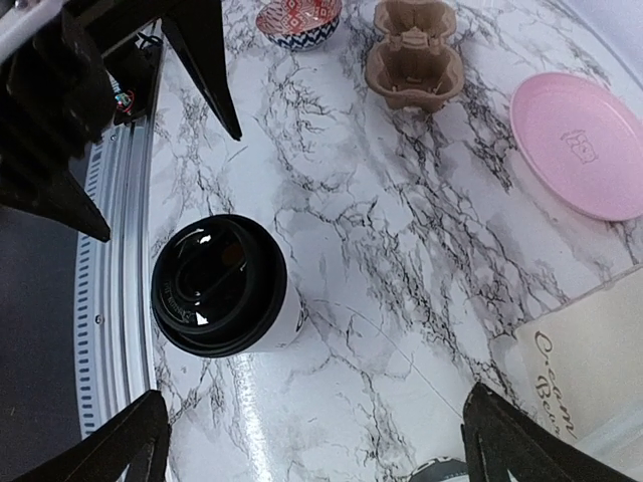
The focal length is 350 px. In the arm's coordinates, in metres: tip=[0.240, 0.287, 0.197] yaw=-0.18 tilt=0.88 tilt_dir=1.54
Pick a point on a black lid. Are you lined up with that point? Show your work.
Black lid: at (219, 271)
Where the gripper would land if lowered straight down: (356, 392)
Gap right in the image ≈ -0.068 m
Gap up in the image ≈ 0.071 m
Image right, in the arm's axes = (cos(yaw), sin(yaw)) = (cos(-0.18), sin(-0.18)) = (0.984, -0.179)
Image up, in the arm's axes = (-sin(yaw), cos(yaw)) = (0.179, 0.984)
Move = gap right * image right + gap up * image up = -0.068 * (0.984, -0.179) + 0.071 * (0.179, 0.984) = (-0.054, 0.082) m
Goal = tip + move = (0.240, 0.287) + (-0.054, 0.082) = (0.186, 0.369) m
Length of the move = sqrt((-0.054)^2 + 0.082^2) = 0.098 m
Lined up (within 0.02 m)? 0.098 >= 0.02, so no
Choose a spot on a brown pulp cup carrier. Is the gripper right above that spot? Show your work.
Brown pulp cup carrier: at (414, 69)
Where the gripper would land if lowered straight down: (356, 392)
Gap right in the image ≈ 0.093 m
Gap up in the image ≈ 0.339 m
Image right, in the arm's axes = (cos(yaw), sin(yaw)) = (cos(-0.18), sin(-0.18)) = (0.984, -0.179)
Image up, in the arm's axes = (-sin(yaw), cos(yaw)) = (0.179, 0.984)
Move = gap right * image right + gap up * image up = 0.093 * (0.984, -0.179) + 0.339 * (0.179, 0.984) = (0.152, 0.317) m
Goal = tip + move = (0.240, 0.287) + (0.152, 0.317) = (0.392, 0.604) m
Length of the move = sqrt(0.152^2 + 0.317^2) = 0.352 m
Lined up (within 0.02 m)? 0.352 >= 0.02, so no
